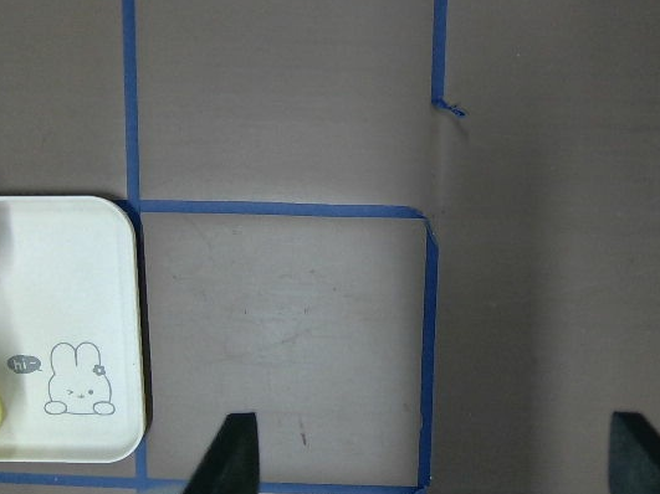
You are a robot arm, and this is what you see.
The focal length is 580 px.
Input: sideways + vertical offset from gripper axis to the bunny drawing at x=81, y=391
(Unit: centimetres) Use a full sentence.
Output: In the end effector's frame, pointing the fingers straight at the bunny drawing at x=81, y=391 calls for a shift of 27.6 centimetres left and 12.4 centimetres down.
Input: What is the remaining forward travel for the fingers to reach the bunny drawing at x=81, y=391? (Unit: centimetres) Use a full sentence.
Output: The fingertips would draw level with the bunny drawing at x=81, y=391 after a forward move of 30.5 centimetres.
